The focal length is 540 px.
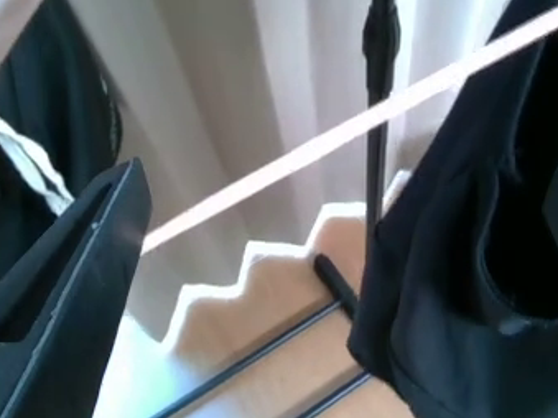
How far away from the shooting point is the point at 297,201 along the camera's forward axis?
3.596 ft

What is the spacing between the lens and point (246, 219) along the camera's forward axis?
115.2 centimetres

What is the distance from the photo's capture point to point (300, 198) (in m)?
1.102

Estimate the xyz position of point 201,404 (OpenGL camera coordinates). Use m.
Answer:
(-0.159, -0.405, -1.125)

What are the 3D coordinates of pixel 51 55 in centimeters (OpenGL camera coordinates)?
(-17.8, 12.2, -43.1)

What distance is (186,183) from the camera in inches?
37.74

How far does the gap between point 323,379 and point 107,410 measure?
17.94 inches

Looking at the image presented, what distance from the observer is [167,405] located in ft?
3.707

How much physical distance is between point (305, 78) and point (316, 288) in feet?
1.772

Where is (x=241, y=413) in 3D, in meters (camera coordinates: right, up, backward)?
(-0.076, -0.418, -1.101)

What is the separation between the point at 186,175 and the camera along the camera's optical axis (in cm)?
93.9

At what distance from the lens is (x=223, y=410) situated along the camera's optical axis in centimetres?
111.1

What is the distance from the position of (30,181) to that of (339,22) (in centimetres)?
57.6

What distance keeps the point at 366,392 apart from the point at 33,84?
90.3cm

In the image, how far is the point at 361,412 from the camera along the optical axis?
1072 millimetres

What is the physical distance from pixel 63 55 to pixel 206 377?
860 millimetres

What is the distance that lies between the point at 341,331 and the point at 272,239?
262mm

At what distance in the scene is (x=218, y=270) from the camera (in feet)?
3.995
